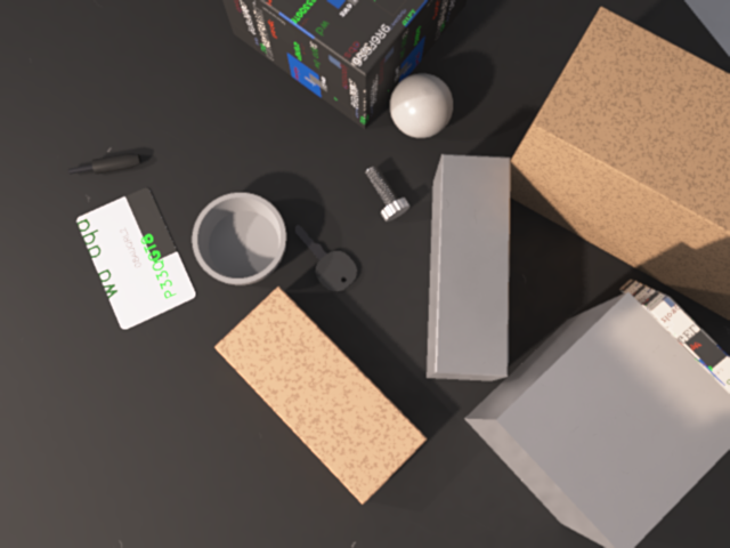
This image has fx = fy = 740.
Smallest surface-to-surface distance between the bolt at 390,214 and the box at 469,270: 1.6 centimeters
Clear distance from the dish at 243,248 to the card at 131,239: 1.7 centimeters
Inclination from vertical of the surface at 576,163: 0 degrees
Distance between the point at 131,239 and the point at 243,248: 7.8 centimeters
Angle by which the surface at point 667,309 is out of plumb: 71 degrees
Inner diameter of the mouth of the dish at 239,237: 5.5 centimeters
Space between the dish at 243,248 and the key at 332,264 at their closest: 0.9 centimeters
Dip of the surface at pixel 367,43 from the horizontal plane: 0 degrees
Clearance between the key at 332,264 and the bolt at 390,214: 3.5 centimeters
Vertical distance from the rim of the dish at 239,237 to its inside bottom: 2.1 centimeters
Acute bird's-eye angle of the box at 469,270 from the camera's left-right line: 87 degrees
